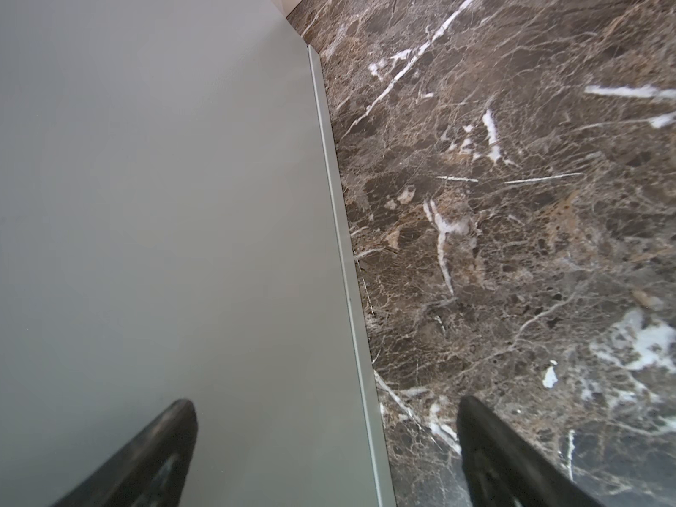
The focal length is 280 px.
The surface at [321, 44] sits 337mm from the camera.
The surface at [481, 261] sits 201mm from the camera.
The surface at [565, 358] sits 168mm from the camera.
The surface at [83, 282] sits 95mm from the camera.
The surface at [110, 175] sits 112mm from the camera.
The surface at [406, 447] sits 207mm from the camera.
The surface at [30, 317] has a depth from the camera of 82mm.
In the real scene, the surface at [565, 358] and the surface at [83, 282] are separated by 235mm, point to point.
